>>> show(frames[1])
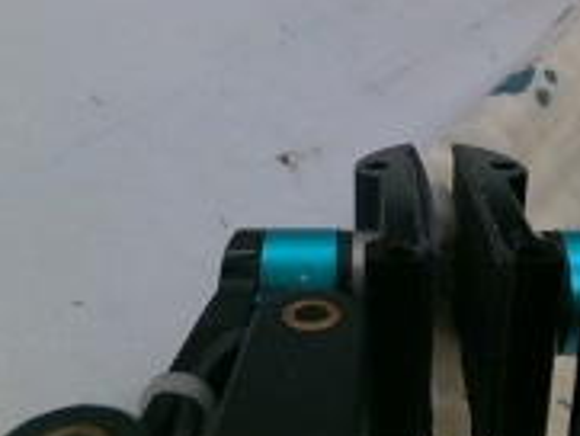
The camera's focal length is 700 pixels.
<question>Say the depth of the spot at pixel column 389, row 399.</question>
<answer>About 8.1 cm.</answer>
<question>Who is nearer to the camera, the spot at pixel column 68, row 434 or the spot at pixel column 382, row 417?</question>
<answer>The spot at pixel column 68, row 434.</answer>
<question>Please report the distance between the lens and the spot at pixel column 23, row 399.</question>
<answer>About 15.1 cm.</answer>
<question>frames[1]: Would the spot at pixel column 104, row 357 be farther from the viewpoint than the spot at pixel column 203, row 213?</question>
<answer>No.</answer>
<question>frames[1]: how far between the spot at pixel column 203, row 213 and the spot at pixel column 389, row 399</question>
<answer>About 10.9 cm.</answer>
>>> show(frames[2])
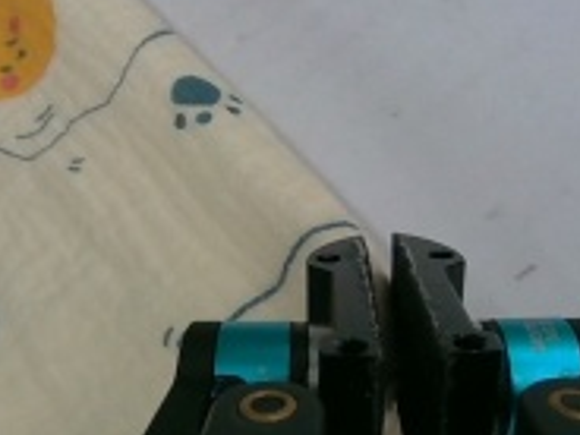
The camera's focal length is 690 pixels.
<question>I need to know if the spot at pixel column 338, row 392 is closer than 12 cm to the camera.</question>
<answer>Yes.</answer>
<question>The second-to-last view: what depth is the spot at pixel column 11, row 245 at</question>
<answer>About 17.3 cm.</answer>
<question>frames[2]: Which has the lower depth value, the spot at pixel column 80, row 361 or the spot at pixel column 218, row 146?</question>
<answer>The spot at pixel column 80, row 361.</answer>
